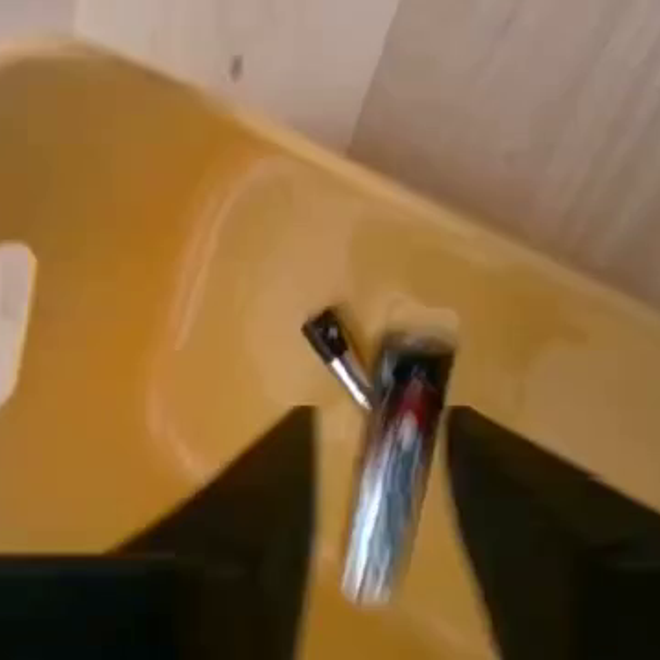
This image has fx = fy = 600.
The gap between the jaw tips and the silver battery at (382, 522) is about 0.017 m.
